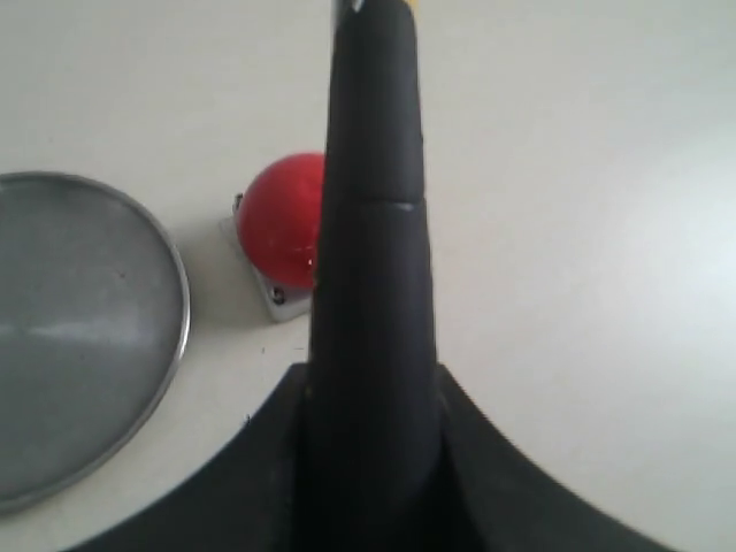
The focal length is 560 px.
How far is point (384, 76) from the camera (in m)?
0.104
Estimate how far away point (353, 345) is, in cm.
8.3
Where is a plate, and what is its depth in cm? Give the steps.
Pixel: (79, 345)
Endpoints: (94, 181), (94, 469)
Apparent size = 469 − 181 = 288 px
True size ≈ 17.9 cm
Depth = focal length × true size ÷ apparent size = 560 × 17.9 ÷ 288 = 34.8 cm
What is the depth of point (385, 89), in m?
0.103
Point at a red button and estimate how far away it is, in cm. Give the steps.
Pixel: (280, 215)
Endpoints: (272, 278), (283, 159)
Apparent size = √((283 − 272)² + (278 − 159)²) = 120 px
True size ≈ 7.1 cm
Depth = focal length × true size ÷ apparent size = 560 × 7.1 ÷ 120 = 33.1 cm
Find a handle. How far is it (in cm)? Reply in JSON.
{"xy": [374, 220], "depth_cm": 9.1}
